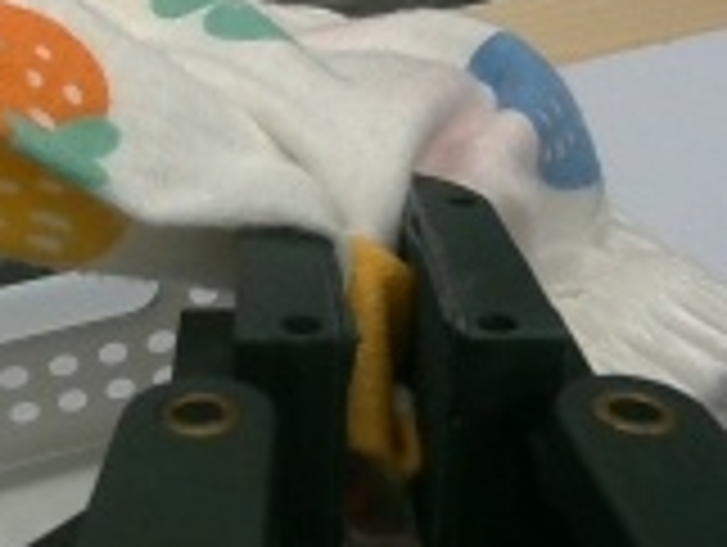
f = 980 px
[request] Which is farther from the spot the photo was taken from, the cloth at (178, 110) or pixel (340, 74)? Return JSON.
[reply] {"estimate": "pixel (340, 74)"}
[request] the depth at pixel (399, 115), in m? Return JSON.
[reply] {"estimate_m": 0.122}
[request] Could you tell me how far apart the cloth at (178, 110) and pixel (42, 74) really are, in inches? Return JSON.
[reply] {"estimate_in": 0.6}
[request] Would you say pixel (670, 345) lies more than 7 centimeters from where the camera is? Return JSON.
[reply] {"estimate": true}
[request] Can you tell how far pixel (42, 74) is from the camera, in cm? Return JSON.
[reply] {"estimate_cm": 9.6}
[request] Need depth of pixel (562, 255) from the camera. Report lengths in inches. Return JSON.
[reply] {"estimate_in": 5.4}
